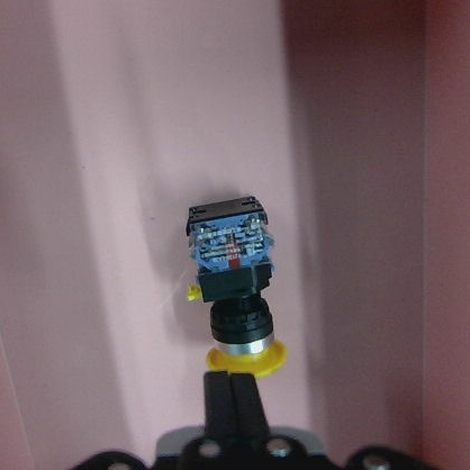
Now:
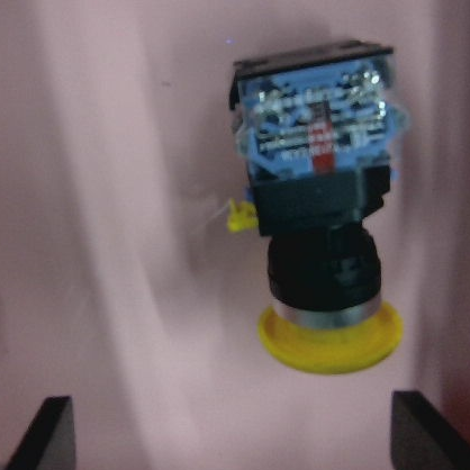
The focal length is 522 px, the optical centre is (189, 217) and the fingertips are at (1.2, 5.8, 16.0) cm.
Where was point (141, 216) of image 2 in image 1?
[136, 290]
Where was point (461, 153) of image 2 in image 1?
[317, 253]
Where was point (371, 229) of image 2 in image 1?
[265, 297]
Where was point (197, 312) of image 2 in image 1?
[169, 345]
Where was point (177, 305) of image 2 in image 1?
[157, 342]
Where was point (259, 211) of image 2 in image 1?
[202, 289]
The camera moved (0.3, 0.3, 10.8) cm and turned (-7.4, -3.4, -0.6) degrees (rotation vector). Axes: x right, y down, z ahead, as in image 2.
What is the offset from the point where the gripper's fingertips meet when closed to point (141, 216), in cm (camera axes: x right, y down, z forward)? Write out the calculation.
In image 1: (136, 290)
Lens distortion: small
With the camera's turn undone = (136, 290) rotated by (7.4, 3.4, 0.6) degrees = (167, 222)
Parallax in x = 167 - 141 = 26 px
Pixels from centre = 167 - 189 = -22 px
Depth = (focal length * move right - pixels from centre * move ahead) / parallax = (522 * 0.3 - (-22) * 10.8) / 26 = (156.6 - (-237.6)) / 26 = 394.2 / 26 = 15.2 cm
Right of the camera = (x - centre x) * depth / focal length = (141 - 189) * 15.2 / 522 = -1.4 cm
Down from the camera = (y - centre y) * depth / focal length = (216 - 217) * 15.2 / 522 = 0.0 cm
From the fingertips = (right, down, depth) - fingertips = (-1.4, 0.0, 15.2) - (1.2, 5.8, 16.0) = (-2.6, -5.8, -0.8) cm
Is that point where the fingertips would close? no
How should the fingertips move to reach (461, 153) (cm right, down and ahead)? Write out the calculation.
In image 1: (317, 253)
Lens distortion: small
With the camera's turn undone = (317, 253) rotated by (7.4, 3.4, 0.6) degrees = (350, 187)
Parallax in x = 350 - 461 = -111 px
Pixels from centre = 350 - 189 = 161 px
Depth = (focal length * move right - pixels from centre * move ahead) / parallax = (522 * 0.3 - 161 * 10.8) / (-111) = (156.6 - 1738.8) / (-111) = -1582.2 / (-111) = 14.3 cm
Right of the camera = (x - centre x) * depth / focal length = (461 - 189) * 14.3 / 522 = 7.5 cm
Down from the camera = (y - centre y) * depth / focal length = (153 - 217) * 14.3 / 522 = -1.8 cm
From the fingertips = (right, down, depth) - fingertips = (7.5, -1.8, 14.3) - (1.2, 5.8, 16.0) = (6.3, -7.6, -1.7) cm
Is that point where the fingertips would close? no
